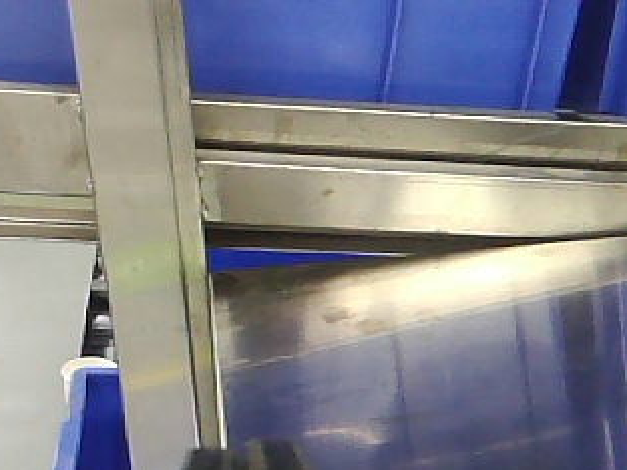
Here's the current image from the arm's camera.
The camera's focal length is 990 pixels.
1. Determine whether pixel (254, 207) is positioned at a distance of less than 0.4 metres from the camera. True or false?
false
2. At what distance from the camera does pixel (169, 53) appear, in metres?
0.58 metres
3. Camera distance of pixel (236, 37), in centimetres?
68 centimetres
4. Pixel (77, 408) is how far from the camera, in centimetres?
104 centimetres
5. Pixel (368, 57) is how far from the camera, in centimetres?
70 centimetres
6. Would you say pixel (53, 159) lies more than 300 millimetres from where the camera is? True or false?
true
